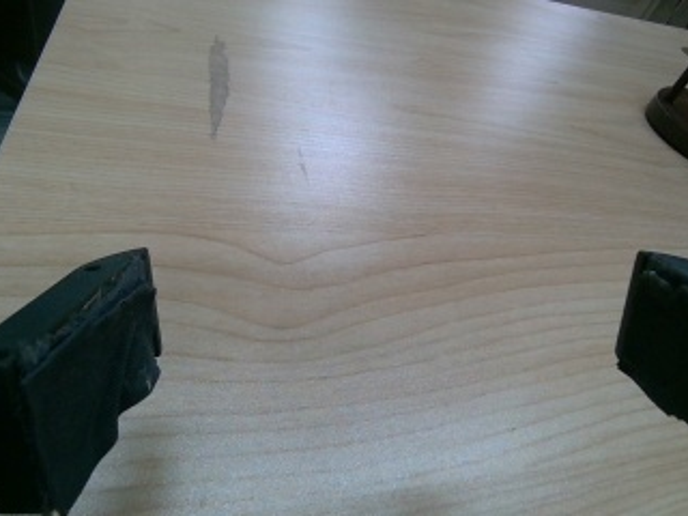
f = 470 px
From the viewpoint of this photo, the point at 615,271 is 19.2 cm away.
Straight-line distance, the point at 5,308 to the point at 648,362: 14.7 cm.
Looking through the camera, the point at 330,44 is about 27.4 cm away.
